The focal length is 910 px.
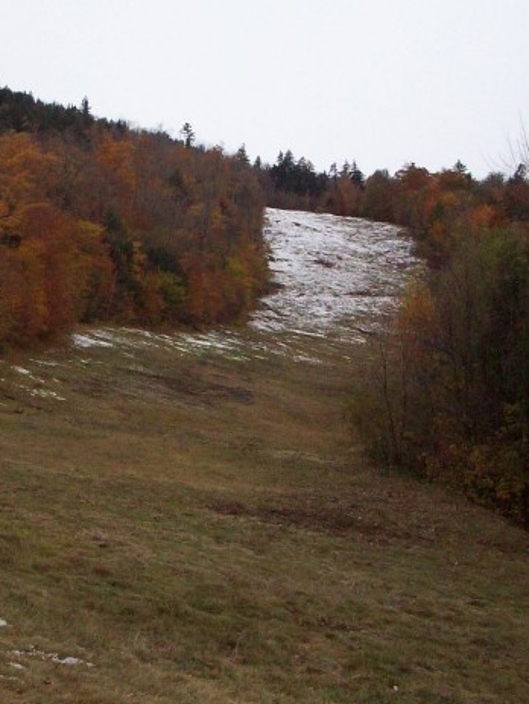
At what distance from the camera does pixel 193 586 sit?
16.3 metres

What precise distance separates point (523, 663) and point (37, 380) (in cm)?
3669

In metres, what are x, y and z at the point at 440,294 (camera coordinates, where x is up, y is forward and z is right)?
(2.28, 36.28, 6.75)

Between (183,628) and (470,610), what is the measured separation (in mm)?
6983

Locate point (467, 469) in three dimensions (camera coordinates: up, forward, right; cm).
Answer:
(-411, 3343, 710)

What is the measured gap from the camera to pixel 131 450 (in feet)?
111

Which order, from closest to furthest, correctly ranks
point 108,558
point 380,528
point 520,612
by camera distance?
point 108,558 < point 520,612 < point 380,528

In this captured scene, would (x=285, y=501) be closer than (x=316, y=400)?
Yes

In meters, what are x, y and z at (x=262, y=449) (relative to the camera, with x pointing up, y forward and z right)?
(-4.17, 39.78, -0.16)

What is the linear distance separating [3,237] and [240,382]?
64.2 ft

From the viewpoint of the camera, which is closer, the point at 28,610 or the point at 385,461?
the point at 28,610

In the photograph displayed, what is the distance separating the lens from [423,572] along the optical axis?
21725mm

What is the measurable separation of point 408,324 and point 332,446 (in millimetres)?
8781

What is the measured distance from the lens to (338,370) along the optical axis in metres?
79.6

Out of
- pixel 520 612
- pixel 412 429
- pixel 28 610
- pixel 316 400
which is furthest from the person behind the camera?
pixel 316 400

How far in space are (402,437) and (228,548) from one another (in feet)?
59.3

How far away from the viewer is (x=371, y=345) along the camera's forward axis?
150 feet

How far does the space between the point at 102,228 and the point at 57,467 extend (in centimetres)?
5146

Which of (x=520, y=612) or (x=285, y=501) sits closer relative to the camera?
(x=520, y=612)

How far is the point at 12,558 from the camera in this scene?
614 inches

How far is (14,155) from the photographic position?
70866 mm

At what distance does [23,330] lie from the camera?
5627 cm

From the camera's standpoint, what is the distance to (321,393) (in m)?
67.1
